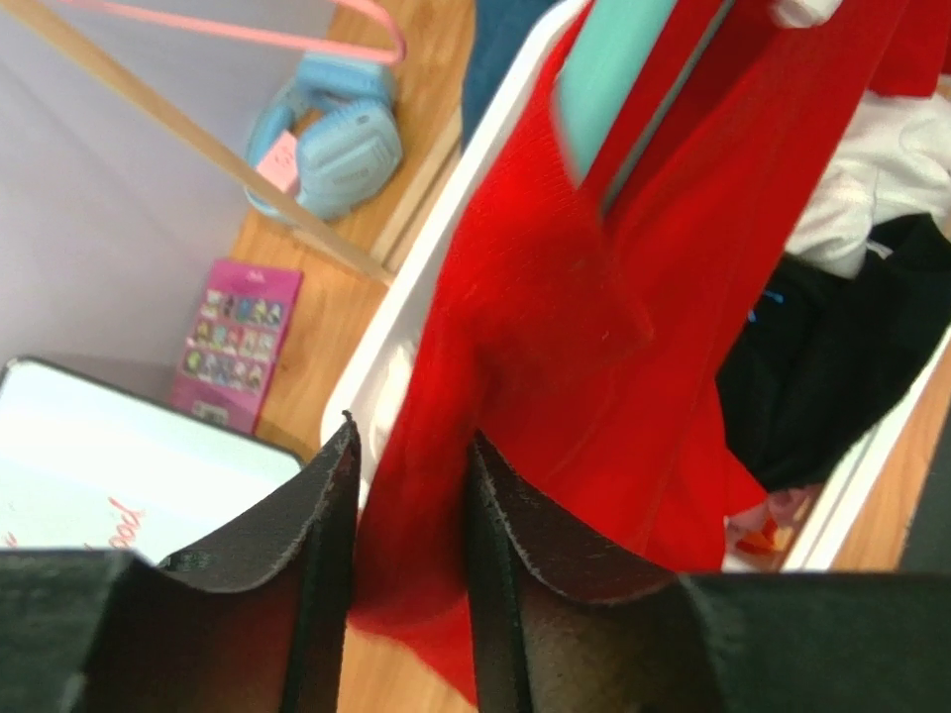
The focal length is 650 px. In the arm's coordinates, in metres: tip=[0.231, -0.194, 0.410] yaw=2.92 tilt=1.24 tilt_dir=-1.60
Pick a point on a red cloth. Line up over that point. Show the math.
Red cloth: at (545, 342)
Where the gripper would land: (674, 536)
Offset right in the picture ≈ 0.038 m (measured parallel to the ground, though from here the point appears left of the landing spot)
Offset up in the picture ≈ 0.015 m
Picture right, in the arm's axes = (cos(yaw), sin(yaw)) = (cos(2.92), sin(2.92)) = (-0.976, 0.220)
Picture up, in the arm's axes = (-sin(yaw), cos(yaw)) = (-0.220, -0.976)
Move = offset right * picture right + offset up * picture up = 0.038 * (-0.976, 0.220) + 0.015 * (-0.220, -0.976) = (-0.040, -0.006) m
Goal = tip + move = (0.231, -0.194) + (-0.040, -0.006) = (0.191, -0.200) m
Length of the move = sqrt((-0.040)^2 + (-0.006)^2) = 0.040 m
Lined up already (within 0.02 m)? 0.040 >= 0.02, so no
